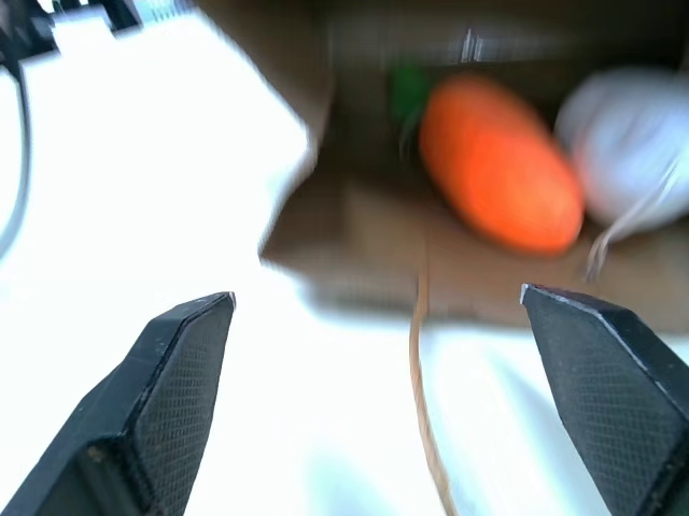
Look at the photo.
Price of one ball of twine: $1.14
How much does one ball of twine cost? $1.14
The spot at pixel [640, 326] is how far from the camera, in inches? Number only. 2.7
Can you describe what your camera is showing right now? Two dark gripper fingers reach over a bright white surface toward an open brown cardboard box holding a rounded orange object and a whitish one, with a thin tan string in front.
how far away is the point at [495, 173] from the camera in this shot
Answer in inches. Number only. 7.2
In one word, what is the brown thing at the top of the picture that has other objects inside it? Box
please estimate depth for the point at [619, 133]
Answer in inches. Number only. 6.8
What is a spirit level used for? It is used to check whether a surface is perfectly horizontal or vertical.
Tell me the distance between the camera and the spot at pixel [487, 425]. Answer in inches. Number only. 6.0
